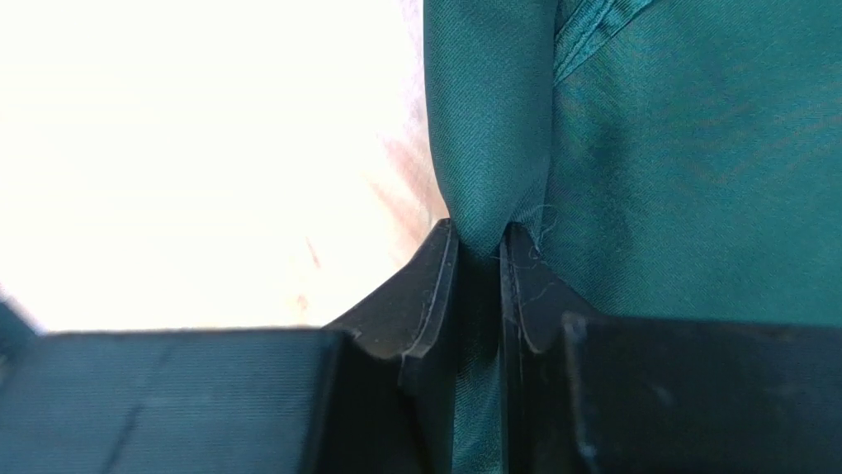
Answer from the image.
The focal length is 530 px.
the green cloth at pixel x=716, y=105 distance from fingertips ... 3.0 in.
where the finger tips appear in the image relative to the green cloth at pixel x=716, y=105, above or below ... Below.
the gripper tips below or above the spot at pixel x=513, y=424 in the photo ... Above.
